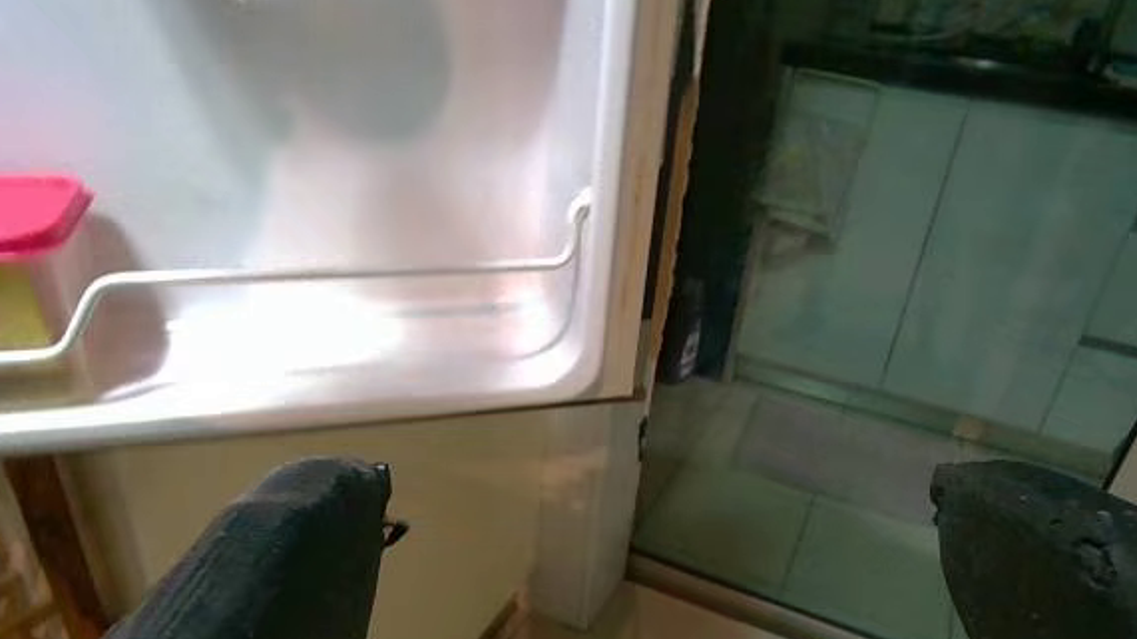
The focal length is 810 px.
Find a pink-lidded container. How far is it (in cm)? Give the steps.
Pixel: (16, 247)
Opposite edges: (28, 176), (28, 347)
Size in the image = 347 - 176 = 171 px
Actual size: about 6.1 cm
Distance from the camera = focal length * actual size / size in the image = 810 * 6.1 / 171 = 28.9 cm
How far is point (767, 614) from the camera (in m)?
1.108
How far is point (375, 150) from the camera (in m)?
0.308
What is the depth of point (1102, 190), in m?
0.856
